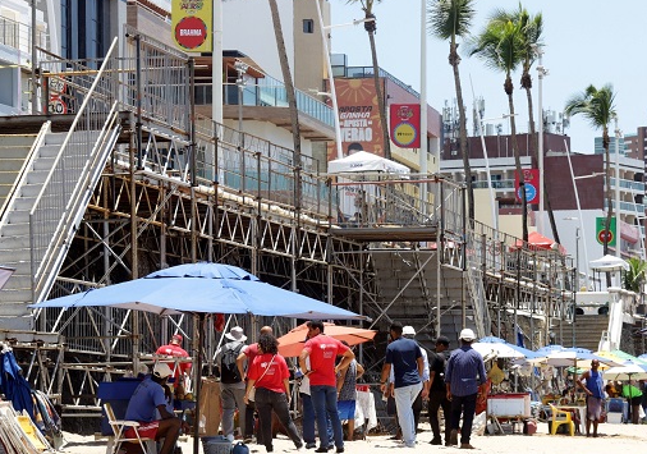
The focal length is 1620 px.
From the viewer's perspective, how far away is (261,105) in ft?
198

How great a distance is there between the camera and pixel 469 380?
65.6 ft

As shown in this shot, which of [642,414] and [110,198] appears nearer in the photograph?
[110,198]

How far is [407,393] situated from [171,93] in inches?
249

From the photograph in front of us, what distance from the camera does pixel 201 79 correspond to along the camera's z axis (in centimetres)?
6275

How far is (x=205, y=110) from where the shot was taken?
59814 mm

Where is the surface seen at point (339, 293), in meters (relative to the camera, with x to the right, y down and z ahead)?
(0.35, 1.44, 35.18)

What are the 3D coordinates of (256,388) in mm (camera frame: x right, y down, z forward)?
(-725, 1739, 17509)

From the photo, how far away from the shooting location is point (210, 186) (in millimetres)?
26763

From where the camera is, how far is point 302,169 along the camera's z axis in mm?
30627

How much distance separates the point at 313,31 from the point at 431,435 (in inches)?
2128

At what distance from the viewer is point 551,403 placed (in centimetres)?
3503

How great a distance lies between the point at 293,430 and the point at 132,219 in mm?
4520

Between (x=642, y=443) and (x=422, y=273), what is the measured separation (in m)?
8.66

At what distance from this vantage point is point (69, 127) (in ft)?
73.1

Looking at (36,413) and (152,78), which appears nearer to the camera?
(36,413)

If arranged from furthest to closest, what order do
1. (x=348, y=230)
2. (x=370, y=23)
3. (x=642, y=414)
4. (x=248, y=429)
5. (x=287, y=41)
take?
(x=287, y=41) → (x=370, y=23) → (x=642, y=414) → (x=348, y=230) → (x=248, y=429)

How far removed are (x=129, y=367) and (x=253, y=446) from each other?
2.85m

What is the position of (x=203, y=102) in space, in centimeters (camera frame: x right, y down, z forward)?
(-435, -451, 5907)

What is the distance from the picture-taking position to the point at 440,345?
22078mm

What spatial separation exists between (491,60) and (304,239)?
4453 cm

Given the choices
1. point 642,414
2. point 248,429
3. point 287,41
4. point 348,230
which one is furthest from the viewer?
point 287,41

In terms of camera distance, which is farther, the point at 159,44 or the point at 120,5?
the point at 120,5
